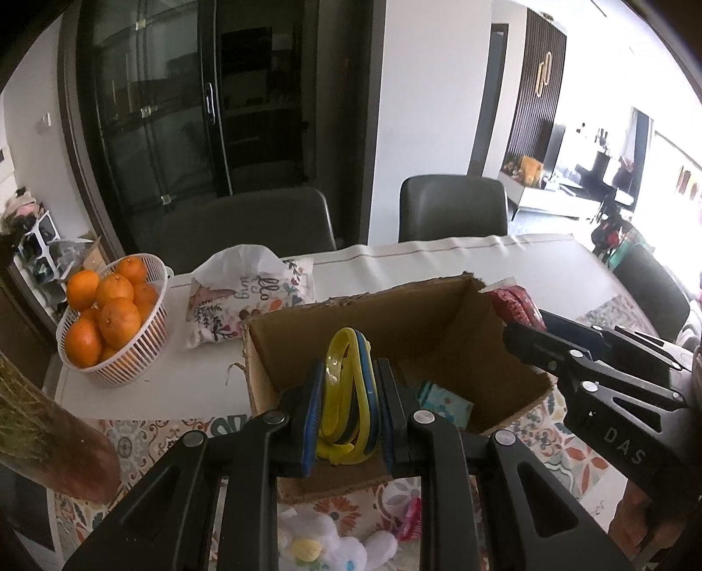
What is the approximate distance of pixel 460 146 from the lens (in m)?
1.241

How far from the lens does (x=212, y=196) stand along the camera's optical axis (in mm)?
1222

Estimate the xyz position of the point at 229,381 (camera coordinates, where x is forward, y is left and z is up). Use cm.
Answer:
(32.9, 16.1, -11.3)

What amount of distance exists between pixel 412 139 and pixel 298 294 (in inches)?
46.92

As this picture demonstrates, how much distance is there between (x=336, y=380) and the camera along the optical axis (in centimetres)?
10.8

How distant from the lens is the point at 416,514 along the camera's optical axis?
0.210 meters

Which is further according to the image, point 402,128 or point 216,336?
point 402,128

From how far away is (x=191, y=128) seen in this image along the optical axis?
928 mm

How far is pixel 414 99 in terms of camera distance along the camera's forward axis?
1.005 meters

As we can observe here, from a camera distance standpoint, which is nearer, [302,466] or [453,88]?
[302,466]

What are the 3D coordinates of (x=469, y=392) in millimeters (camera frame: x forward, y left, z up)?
(302, -154, -119)

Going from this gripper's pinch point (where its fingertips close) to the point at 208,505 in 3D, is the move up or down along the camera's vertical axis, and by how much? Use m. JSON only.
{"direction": "down", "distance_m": 0.023}

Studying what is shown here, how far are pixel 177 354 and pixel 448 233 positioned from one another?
633mm

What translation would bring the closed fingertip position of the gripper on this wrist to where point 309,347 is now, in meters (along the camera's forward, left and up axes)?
(0.131, 0.037, -0.013)

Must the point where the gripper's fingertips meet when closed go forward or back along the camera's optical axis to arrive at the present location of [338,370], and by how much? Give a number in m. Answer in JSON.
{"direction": "back", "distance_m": 0.020}

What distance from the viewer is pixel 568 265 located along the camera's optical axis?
56.1 centimetres

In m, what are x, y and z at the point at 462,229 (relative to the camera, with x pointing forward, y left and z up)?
(0.633, -0.295, 0.179)

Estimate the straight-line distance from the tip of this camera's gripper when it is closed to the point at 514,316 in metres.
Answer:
0.098

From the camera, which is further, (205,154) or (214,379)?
(205,154)

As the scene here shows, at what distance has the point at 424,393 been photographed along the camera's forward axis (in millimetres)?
287

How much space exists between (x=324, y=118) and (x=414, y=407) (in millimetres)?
1502

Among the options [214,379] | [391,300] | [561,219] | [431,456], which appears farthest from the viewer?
[561,219]

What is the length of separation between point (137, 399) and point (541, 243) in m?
0.975

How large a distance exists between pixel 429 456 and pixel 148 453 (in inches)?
14.63

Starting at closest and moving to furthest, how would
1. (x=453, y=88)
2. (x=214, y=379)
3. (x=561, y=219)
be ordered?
(x=214, y=379), (x=453, y=88), (x=561, y=219)

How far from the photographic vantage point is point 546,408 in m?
0.302

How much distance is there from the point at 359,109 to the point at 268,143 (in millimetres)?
533
